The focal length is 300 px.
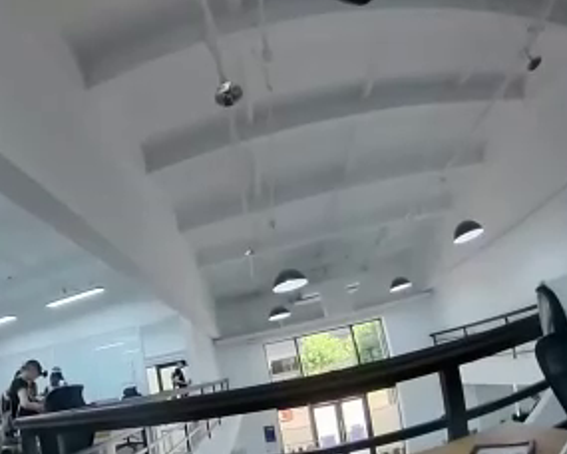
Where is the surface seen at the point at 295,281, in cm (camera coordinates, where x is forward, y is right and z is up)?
(466.6, 19.5, -80.3)

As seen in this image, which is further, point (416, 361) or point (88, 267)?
point (88, 267)

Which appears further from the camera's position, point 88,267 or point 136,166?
point 88,267

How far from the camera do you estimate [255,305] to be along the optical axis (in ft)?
21.438

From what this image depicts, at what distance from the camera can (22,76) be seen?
130.3 cm

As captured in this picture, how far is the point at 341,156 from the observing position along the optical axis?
5.022m

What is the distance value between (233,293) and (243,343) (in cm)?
115.6

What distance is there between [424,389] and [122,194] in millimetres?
7327

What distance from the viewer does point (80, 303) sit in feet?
15.888

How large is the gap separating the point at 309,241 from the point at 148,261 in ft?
12.825

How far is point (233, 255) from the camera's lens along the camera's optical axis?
19.336 feet

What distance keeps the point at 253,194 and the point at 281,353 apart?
10.691ft

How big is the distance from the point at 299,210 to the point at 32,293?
5.440 meters

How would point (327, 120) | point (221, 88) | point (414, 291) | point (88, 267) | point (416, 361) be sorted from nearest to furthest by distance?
point (416, 361)
point (221, 88)
point (327, 120)
point (88, 267)
point (414, 291)

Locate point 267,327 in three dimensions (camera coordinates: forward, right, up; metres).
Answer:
(6.298, -0.256, -2.092)

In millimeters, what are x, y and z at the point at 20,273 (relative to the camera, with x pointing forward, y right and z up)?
(3959, -4584, -575)

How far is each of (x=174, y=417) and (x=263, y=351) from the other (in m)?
5.577

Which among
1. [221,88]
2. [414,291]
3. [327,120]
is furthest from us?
[414,291]

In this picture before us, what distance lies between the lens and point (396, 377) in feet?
2.871

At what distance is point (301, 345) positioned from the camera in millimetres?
6215

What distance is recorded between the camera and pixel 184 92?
303.7cm

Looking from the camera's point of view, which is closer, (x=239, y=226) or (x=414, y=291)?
(x=239, y=226)

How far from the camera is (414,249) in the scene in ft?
25.813
